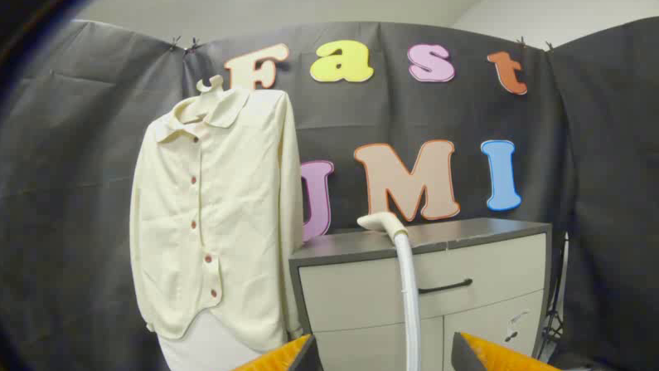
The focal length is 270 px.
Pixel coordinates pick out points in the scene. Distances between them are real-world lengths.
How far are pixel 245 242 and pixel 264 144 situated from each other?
0.710 feet

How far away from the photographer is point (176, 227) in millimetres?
506

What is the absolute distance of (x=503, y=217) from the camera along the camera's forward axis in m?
0.853

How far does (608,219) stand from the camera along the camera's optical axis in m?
0.673

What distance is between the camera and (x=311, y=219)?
0.905 metres

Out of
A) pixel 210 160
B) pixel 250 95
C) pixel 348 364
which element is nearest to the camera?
pixel 348 364

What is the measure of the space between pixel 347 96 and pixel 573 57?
1.157 meters

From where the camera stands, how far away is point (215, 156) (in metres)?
0.530

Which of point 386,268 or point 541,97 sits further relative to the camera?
point 541,97

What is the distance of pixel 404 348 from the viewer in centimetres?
40.6

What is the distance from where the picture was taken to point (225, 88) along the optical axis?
3.104 ft

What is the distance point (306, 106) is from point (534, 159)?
0.913 m

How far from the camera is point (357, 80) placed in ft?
3.041

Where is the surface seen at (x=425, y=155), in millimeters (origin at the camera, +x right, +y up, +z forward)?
(319, 123, 877)

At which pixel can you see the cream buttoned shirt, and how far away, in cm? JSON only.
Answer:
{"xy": [215, 215], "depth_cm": 50.1}

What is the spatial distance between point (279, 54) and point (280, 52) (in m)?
0.010

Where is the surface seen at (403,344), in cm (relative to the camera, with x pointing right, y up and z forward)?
(12.5, -33.5, 40.7)

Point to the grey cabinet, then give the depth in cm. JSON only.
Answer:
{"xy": [431, 281], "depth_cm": 41.9}

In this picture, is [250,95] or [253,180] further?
[250,95]
